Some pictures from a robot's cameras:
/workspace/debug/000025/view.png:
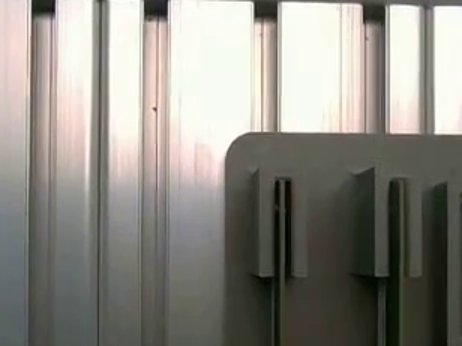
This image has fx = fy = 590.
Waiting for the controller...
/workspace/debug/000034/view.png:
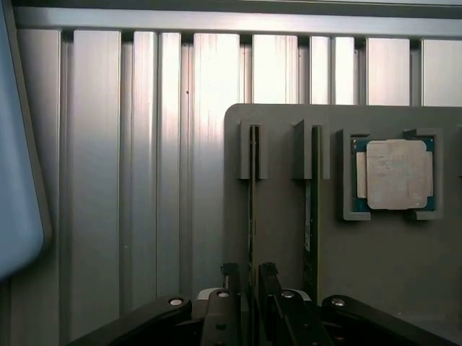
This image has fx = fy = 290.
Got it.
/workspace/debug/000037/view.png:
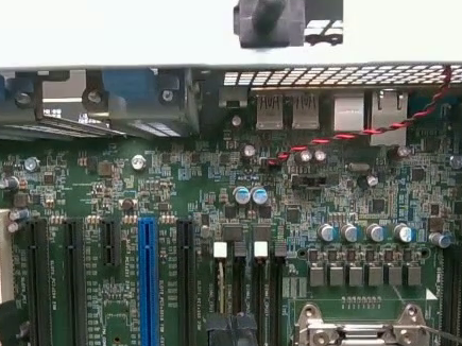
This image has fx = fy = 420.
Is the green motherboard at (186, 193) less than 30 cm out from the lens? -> yep
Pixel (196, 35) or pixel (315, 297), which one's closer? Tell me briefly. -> Out of pixel (315, 297) and pixel (196, 35), closest to the camera is pixel (196, 35).
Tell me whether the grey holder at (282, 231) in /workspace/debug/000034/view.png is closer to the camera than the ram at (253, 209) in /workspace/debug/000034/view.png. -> nope
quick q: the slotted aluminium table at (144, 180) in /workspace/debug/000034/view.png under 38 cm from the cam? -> yep
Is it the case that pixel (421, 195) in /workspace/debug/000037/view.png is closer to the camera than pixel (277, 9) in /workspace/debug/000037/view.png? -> nope
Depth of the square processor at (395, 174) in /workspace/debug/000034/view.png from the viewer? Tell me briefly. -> The estimated depth of the square processor at (395, 174) in /workspace/debug/000034/view.png from the camera is 17.4 cm.
